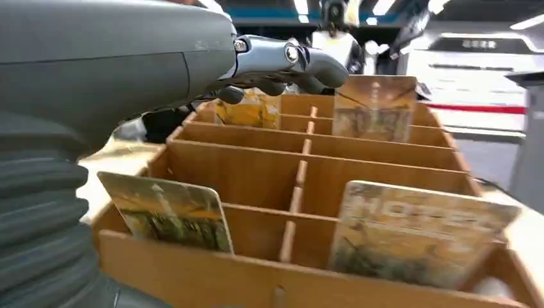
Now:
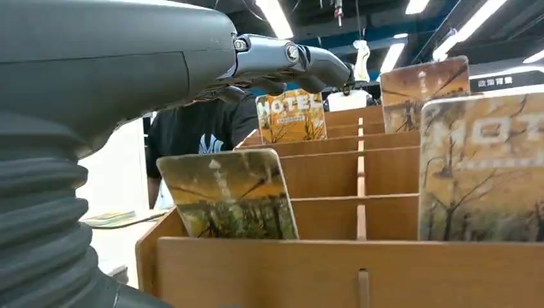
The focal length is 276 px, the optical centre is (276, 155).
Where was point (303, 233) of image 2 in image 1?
[238, 238]
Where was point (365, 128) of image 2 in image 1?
[315, 121]
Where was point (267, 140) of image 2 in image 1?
[219, 117]
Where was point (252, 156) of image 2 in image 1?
[193, 190]
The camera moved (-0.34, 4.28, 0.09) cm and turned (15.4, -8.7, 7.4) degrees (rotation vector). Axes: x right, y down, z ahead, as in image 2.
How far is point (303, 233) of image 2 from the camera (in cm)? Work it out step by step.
Same point in image 1: (238, 238)
Lens distortion: small
Without the rotation = (238, 238) rotated by (-15.4, 8.7, -7.4) degrees = (296, 329)
Disparity in y = 329 - 233 = 96 px
Pixels from centre = 329 - 155 = 174 px
Depth = (focal length * move down - pixels from centre * move ahead) / disparity = (276 * 4.28 - 174 * 0.09) / 96 = (1181.28 - 15.66) / 96 = 1165.62 / 96 = 12.1 cm
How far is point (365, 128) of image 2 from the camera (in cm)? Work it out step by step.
Same point in image 1: (315, 121)
Lens distortion: small
Without the rotation = (315, 121) rotated by (-15.4, 8.7, -7.4) degrees = (359, 188)
Disparity in y = 188 - 128 = 60 px
Pixels from centre = 188 - 155 = 33 px
Depth = (focal length * move down - pixels from centre * move ahead) / disparity = (276 * 4.28 - 33 * 0.09) / 60 = (1181.28 - 2.97) / 60 = 1178.31 / 60 = 19.6 cm
